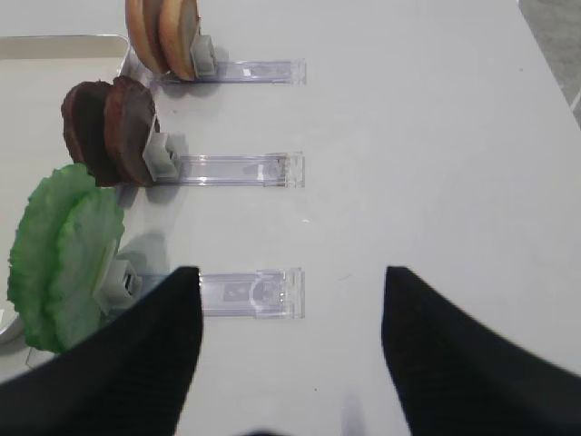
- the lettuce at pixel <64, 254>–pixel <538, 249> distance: 34 cm
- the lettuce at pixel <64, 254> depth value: 26 cm
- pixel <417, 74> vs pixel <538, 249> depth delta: 13 cm
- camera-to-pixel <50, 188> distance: 26 cm
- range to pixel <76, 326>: 27 cm
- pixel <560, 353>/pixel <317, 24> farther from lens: pixel <317, 24>
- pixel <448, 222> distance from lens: 38 cm
